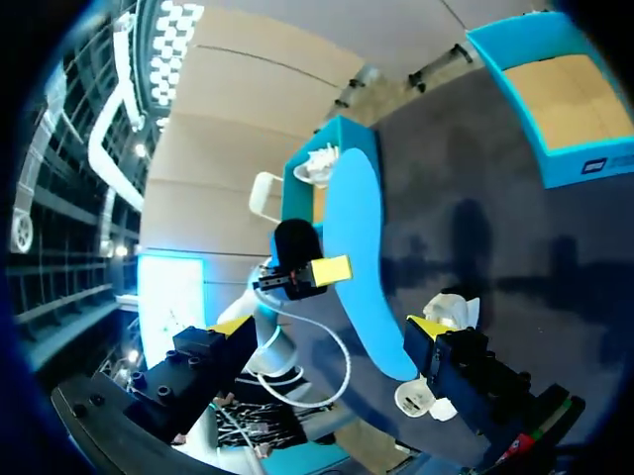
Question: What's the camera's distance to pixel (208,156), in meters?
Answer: about 1.702 m

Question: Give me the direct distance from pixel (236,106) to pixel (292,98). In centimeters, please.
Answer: about 61.7 cm

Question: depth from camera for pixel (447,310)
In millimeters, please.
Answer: about 281 mm

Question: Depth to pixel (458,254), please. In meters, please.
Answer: about 0.365 m

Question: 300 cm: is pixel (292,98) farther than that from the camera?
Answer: no

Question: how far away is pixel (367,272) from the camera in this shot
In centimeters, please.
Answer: about 17.7 cm

